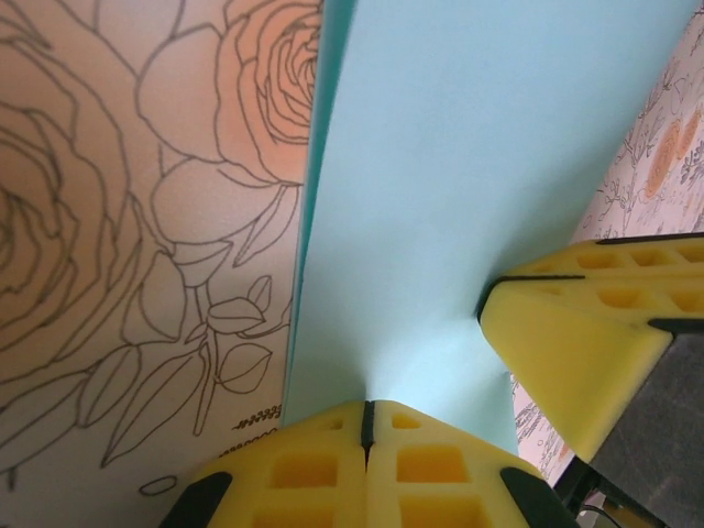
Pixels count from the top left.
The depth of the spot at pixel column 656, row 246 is 11.2 centimetres.
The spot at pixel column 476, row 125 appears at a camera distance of 8.1 centimetres.
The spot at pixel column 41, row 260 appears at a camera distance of 4.2 centimetres.
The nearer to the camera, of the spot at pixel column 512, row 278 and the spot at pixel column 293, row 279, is the spot at pixel column 293, row 279.
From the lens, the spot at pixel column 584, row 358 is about 8.9 centimetres away.
